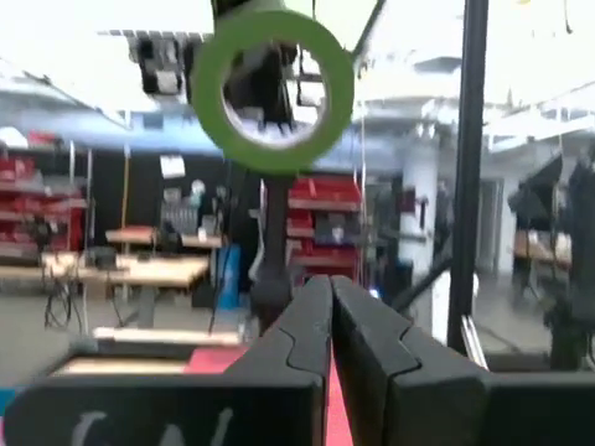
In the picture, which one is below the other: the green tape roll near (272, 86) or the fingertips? the fingertips
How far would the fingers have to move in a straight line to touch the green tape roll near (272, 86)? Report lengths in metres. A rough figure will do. 0.29
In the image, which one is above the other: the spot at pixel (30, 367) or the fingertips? the fingertips
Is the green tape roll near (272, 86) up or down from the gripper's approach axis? up
